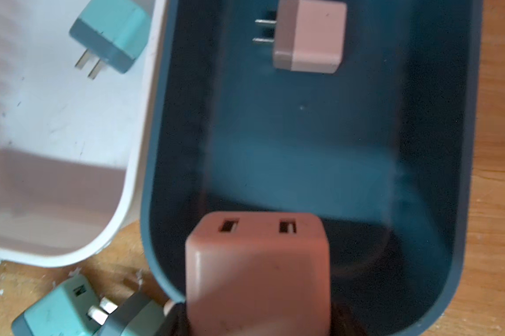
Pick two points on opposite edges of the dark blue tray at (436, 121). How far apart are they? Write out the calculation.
True size: about 16.5 cm
Opposite edges: (157, 96), (474, 125)
Size in the image = sqrt((474 - 157)^2 + (125 - 96)^2) = 318 px
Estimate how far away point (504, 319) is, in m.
0.198
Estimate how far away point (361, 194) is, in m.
0.210
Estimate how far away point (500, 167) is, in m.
0.205
